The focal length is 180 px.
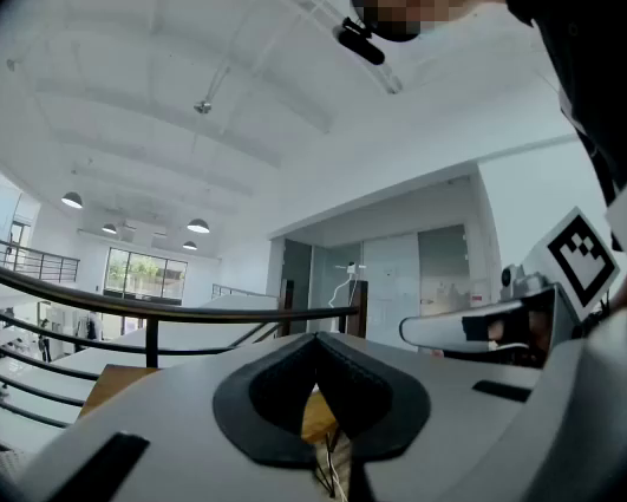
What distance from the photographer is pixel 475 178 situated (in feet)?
7.382

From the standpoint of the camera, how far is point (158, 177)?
356.0 centimetres

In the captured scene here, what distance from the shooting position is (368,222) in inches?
156.79

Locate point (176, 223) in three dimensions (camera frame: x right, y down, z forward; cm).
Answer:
(-493.4, -97.3, 547.9)

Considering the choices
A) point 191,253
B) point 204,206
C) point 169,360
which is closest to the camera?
point 169,360

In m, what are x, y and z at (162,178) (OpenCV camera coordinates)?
(-3.936, -1.871, 3.635)

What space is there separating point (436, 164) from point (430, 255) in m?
2.246

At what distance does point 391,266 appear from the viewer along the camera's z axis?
141.76 inches

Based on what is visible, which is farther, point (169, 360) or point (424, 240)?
point (424, 240)

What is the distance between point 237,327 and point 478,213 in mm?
4259

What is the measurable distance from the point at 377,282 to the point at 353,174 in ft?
8.411

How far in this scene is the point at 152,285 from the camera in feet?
16.460

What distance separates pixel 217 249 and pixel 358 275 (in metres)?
5.317

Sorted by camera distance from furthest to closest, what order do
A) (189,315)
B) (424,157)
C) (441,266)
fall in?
(441,266), (424,157), (189,315)

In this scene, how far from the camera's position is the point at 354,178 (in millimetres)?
2013

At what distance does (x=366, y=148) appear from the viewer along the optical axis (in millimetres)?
1931

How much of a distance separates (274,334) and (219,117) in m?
3.767

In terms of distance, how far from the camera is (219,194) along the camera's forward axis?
4566 millimetres

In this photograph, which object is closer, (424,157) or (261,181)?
(424,157)

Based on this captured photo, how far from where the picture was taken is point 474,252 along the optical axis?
2418 millimetres

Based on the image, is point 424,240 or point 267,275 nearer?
point 424,240

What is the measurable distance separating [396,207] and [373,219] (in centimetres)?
57.4

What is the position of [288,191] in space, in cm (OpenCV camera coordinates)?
(-46.5, -110.7, 322.2)
